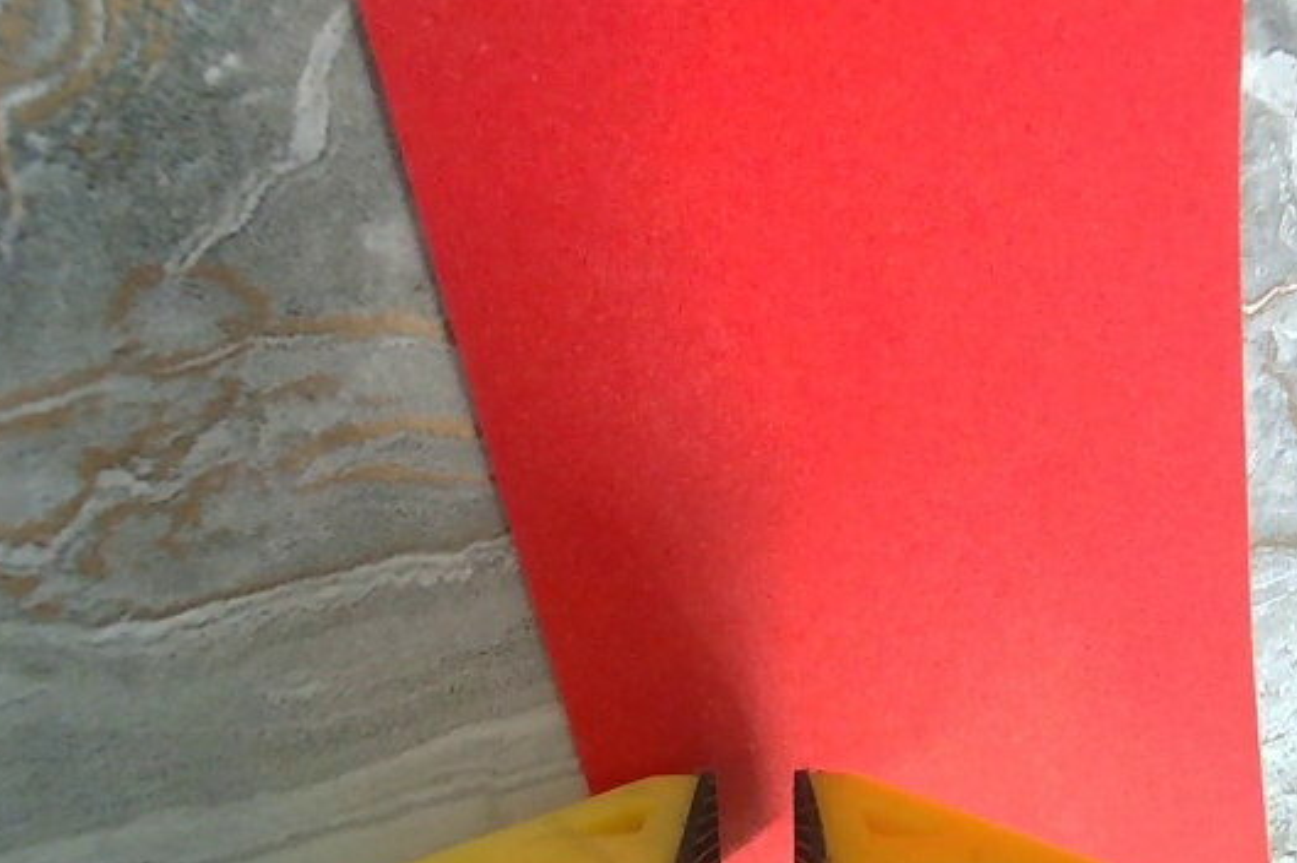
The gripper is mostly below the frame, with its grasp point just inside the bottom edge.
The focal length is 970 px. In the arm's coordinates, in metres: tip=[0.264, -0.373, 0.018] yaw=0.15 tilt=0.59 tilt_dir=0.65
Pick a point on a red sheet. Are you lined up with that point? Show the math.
Red sheet: at (822, 185)
Where the gripper would land: (735, 807)
Error right in the picture ~ 0.008 m
Error up in the picture ~ 0.060 m
Picture right, in the arm's axes = (cos(yaw), sin(yaw)) = (cos(0.15), sin(0.15)) = (0.989, 0.149)
Picture up, in the arm's axes = (-sin(yaw), cos(yaw)) = (-0.149, 0.989)
Move = error right * picture right + error up * picture up = 0.008 * (0.989, 0.149) + 0.060 * (-0.149, 0.989) = (-0.001, 0.061) m
Goal = tip + move = (0.264, -0.373) + (-0.001, 0.061) = (0.263, -0.312) m
Length of the move = sqrt((-0.001)**2 + 0.061**2) = 0.061 m
Lined up (within 0.02 m)? 0.061 >= 0.02, so no
